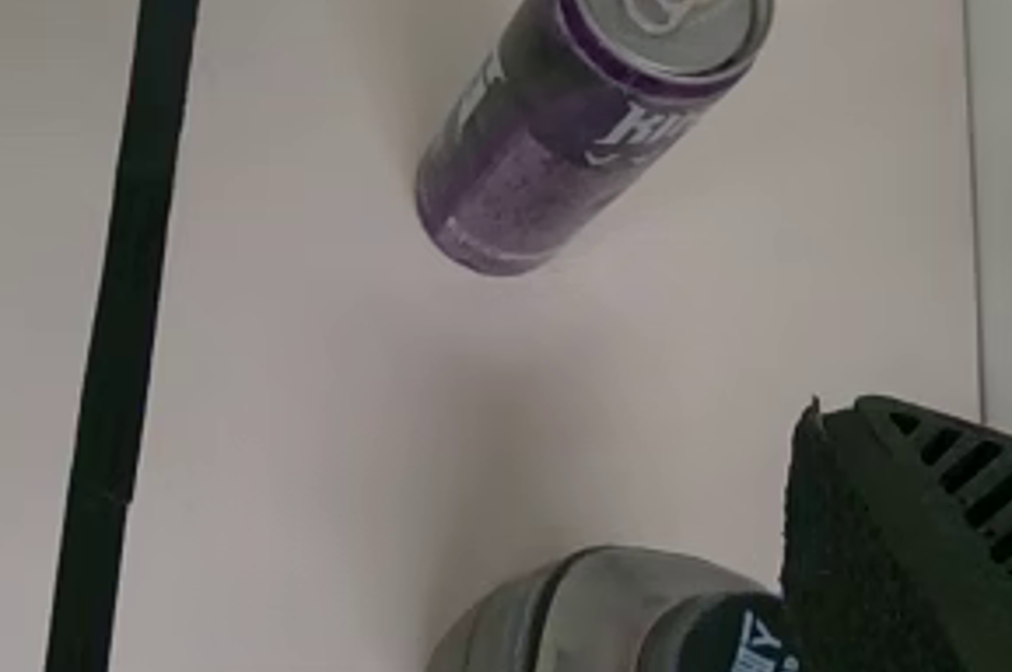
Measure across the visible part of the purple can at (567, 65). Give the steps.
True size ≈ 5.2 cm
Endpoints: (518, 16), (657, 155)
Size in pixels = √((657 − 518)² + (155 − 16)²) = 197 px
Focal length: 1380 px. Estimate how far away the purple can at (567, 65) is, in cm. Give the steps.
Depth = focal length × true size / size in pixels = 1380 × 5.2 / 197 = 36.4 cm
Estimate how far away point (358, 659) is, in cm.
43.0
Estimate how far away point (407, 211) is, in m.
0.472
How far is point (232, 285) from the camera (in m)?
0.450
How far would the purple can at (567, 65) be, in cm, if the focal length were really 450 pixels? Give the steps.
Depth = focal length × true size / size in pixels = 450 × 5.2 / 197 = 11.9 cm
